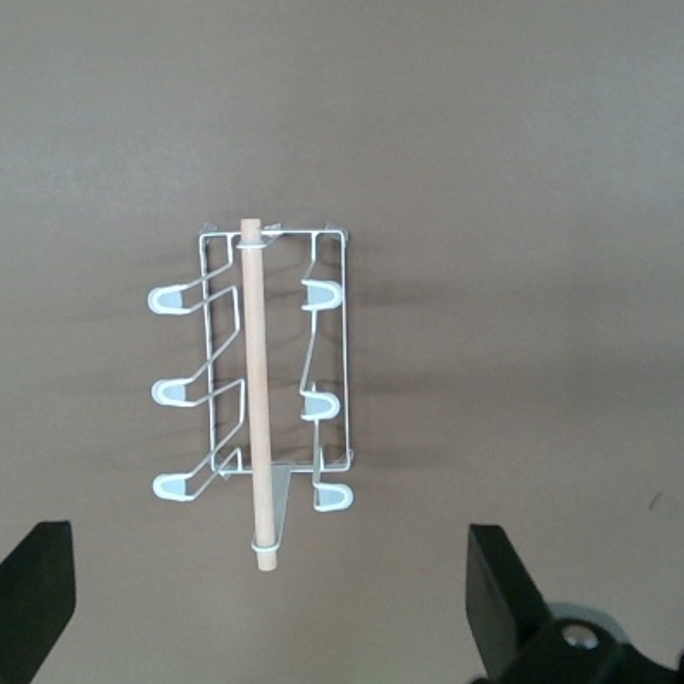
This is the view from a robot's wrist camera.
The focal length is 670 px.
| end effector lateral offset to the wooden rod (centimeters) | left 3.0 |
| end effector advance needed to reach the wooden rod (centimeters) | 28.3 |
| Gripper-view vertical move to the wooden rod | up |
